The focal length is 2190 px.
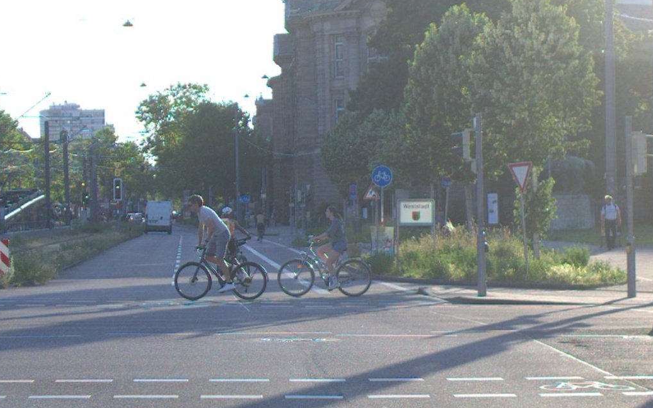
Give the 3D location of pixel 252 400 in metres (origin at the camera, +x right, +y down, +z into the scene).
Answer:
(-0.61, 1.61, 18.06)

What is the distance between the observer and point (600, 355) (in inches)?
923

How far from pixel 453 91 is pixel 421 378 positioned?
1954 inches

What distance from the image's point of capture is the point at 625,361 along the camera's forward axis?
73.8 feet

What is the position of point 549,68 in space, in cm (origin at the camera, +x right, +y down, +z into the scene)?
(583, -351, 5768)

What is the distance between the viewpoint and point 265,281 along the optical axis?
1591 inches

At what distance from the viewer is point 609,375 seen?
20742 mm

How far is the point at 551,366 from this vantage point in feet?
70.9

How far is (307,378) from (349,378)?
0.39 m

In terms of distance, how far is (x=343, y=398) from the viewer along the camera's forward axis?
18.3 m

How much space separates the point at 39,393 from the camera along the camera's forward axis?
18559mm

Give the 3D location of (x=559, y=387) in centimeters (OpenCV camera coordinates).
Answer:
(203, 158, 1910)

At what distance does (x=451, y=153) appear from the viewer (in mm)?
69919

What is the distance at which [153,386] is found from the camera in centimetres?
1935

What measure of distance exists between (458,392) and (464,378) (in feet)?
4.67

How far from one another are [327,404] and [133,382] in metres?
2.83
